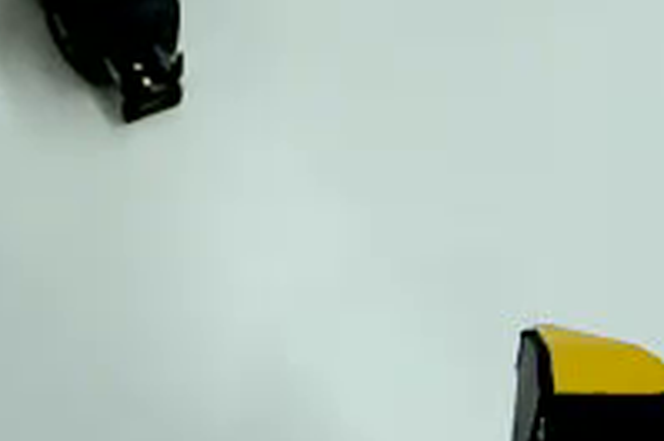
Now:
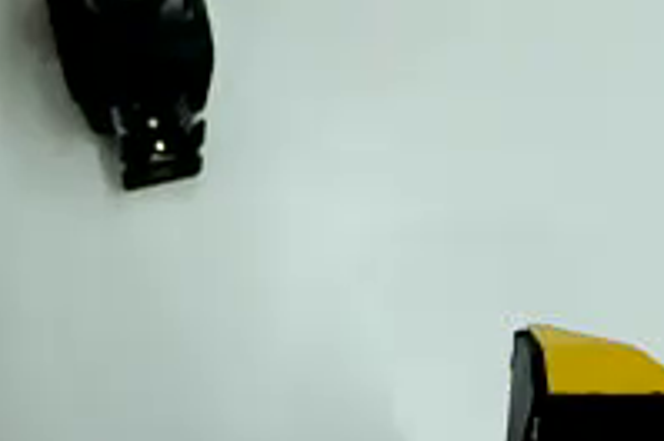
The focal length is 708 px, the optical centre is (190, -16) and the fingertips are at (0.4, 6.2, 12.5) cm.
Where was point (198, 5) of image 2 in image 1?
out of view
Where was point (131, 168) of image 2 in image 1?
[126, 104]
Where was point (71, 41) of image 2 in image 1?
[64, 9]
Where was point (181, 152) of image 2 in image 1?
[166, 84]
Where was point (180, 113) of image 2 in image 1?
[159, 55]
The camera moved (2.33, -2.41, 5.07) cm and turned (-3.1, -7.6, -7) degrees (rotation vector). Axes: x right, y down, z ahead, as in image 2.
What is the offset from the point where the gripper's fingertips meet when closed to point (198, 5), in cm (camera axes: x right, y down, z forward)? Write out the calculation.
Same point in image 1: out of view, so can't triangulate
Depth ~ 19.8 cm
Right of the camera = (x - centre x) * depth / focal length = (198 - 190) * 19.8 / 708 = 0.2 cm
Down from the camera = (y - centre y) * depth / focal length = (5 - (-16)) * 19.8 / 708 = 0.6 cm
From the fingertips = (right, down, depth) - fingertips = (0.2, 0.6, 19.8) - (0.4, 6.2, 12.5) = (-0.2, -5.6, 7.3) cm
Is that point where the fingertips would close? no
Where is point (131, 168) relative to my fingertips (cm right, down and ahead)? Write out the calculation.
Same point in image 1: (126, 104)
Lens distortion: small
With the camera's turn undone = (126, 104) rotated by (3.1, 7.6, 7) degrees = (208, 62)
Shift in y = 62 - 168 = -106 px
Pixels from centre = 62 - (-16) = 78 px
Depth = (focal length * move down - pixels from centre * move ahead) / shift = (708 * (-2.41) - 78 * 5.07) / (-106) = (-1706.28 - 395.46) / (-106) = -2101.74 / (-106) = 19.8 cm
Right of the camera ~ -1.7 cm
Down from the camera ~ 5.3 cm
From the fingertips = (right, down, depth) - fingertips = (-1.7, 5.3, 19.8) - (0.4, 6.2, 12.5) = (-2.1, -0.9, 7.3) cm
Is that point where the fingertips would close? no
